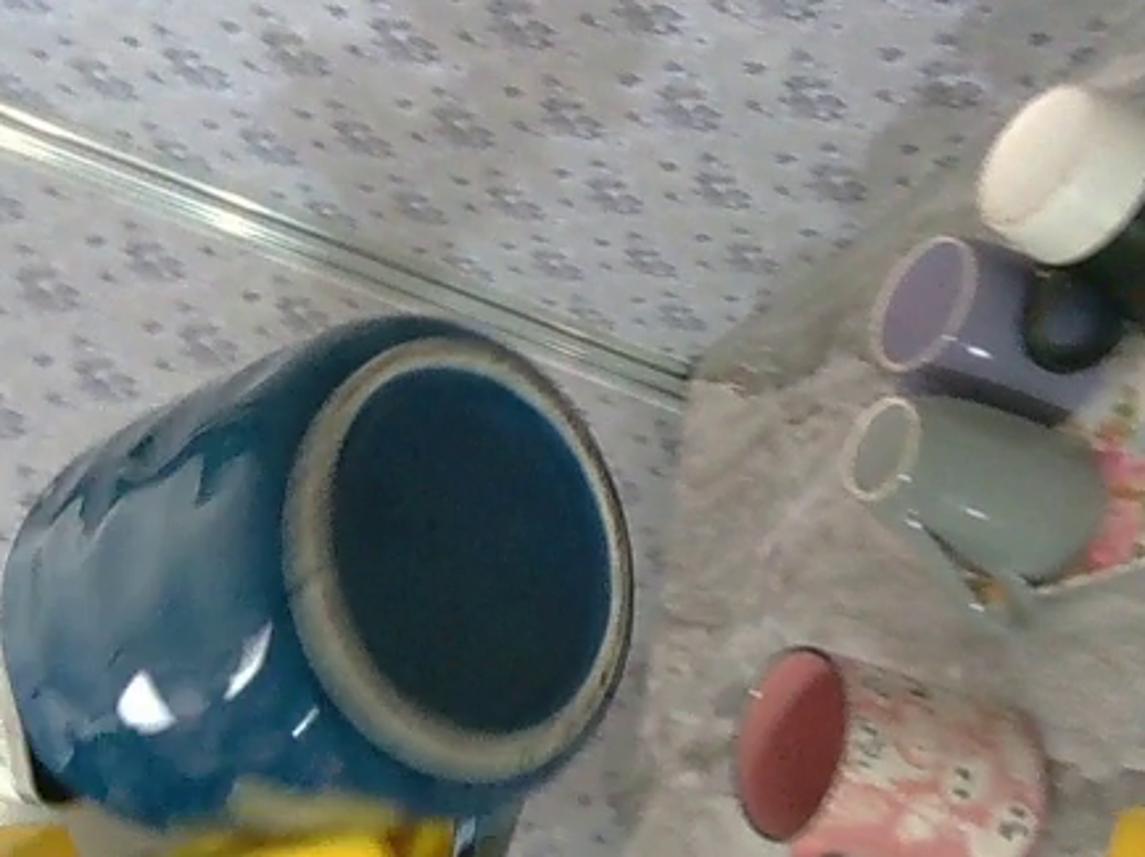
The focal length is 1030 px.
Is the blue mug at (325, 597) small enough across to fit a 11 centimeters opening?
Yes
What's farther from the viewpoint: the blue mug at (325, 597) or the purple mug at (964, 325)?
I'd go with the purple mug.
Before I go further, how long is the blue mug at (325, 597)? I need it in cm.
Probably 11.6 centimeters.
